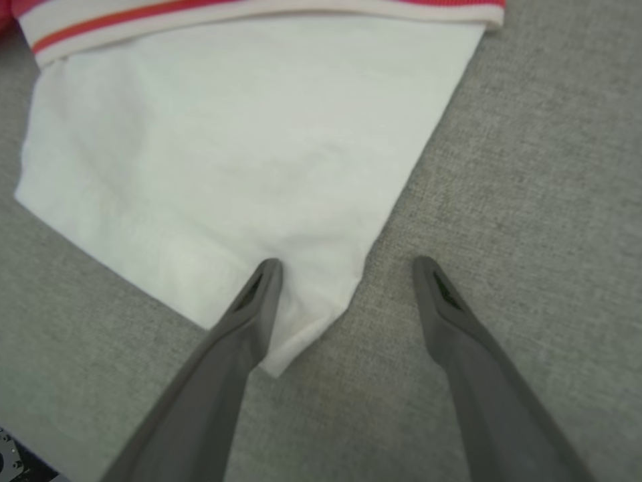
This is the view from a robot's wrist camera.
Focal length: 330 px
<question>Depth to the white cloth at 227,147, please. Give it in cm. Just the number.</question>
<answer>10.5</answer>
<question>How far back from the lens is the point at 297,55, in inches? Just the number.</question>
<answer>4.1</answer>
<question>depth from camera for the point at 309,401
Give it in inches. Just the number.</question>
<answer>3.8</answer>
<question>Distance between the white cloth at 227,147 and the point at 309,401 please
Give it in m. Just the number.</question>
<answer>0.081</answer>
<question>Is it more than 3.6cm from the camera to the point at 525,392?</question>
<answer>yes</answer>
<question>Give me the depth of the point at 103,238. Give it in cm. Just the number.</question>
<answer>11.2</answer>
